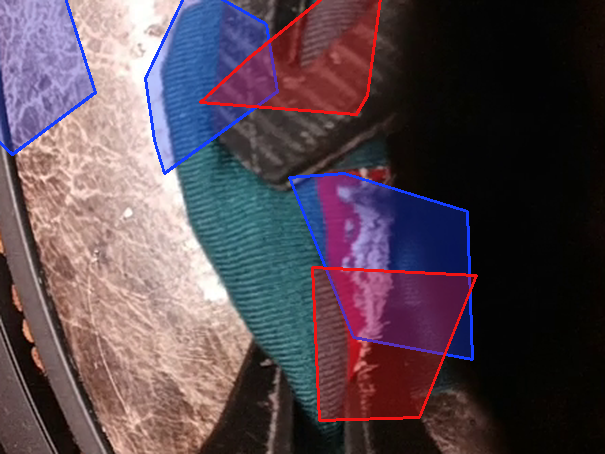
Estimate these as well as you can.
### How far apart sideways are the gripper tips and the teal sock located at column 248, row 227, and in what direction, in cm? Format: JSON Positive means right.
{"right_cm": -1.0}

